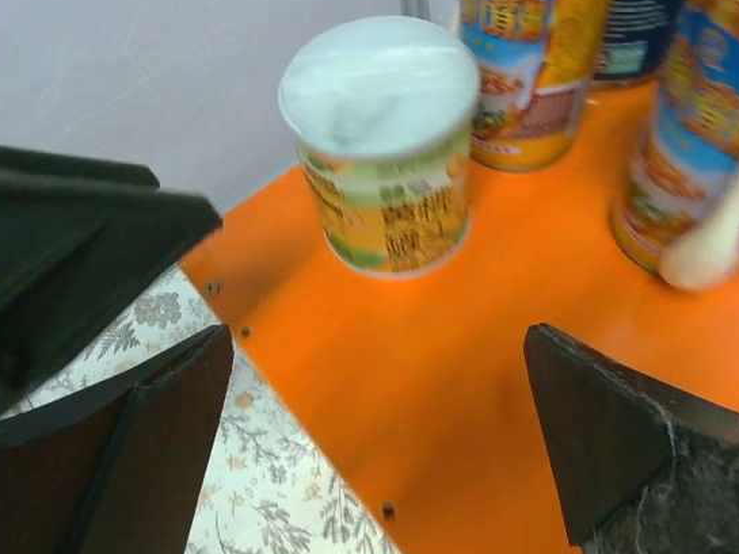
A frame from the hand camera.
The spot at (210, 514) is further than the spot at (336, 411) by how much? Roughly is fine.
32 centimetres

Measure how far the spot at (76, 56) and the spot at (336, 411) are from each other. Roughly is fine.
49 centimetres

Tell me if the spot at (397, 295) is nearer to the camera than 10 centimetres.
No

